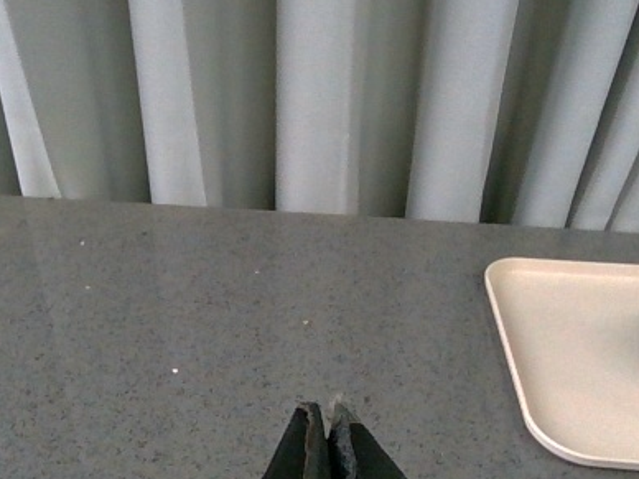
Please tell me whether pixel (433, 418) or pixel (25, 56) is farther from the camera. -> Pixel (25, 56)
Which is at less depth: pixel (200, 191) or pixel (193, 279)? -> Pixel (193, 279)
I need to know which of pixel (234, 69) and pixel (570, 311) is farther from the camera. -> Pixel (234, 69)
